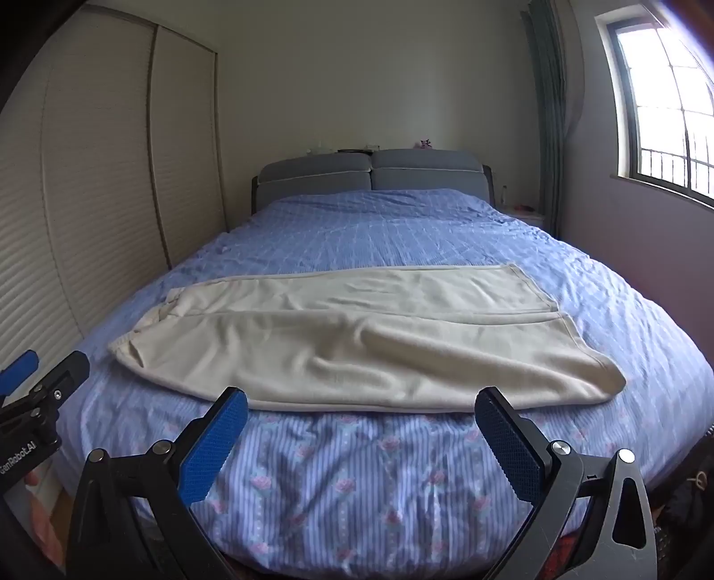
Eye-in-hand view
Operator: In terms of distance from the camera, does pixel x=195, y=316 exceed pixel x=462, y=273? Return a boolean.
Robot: false
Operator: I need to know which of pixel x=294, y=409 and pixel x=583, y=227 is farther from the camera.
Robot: pixel x=583, y=227
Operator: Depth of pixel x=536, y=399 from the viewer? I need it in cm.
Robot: 29.3 centimetres
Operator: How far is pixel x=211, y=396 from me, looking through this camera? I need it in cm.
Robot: 33.2 centimetres
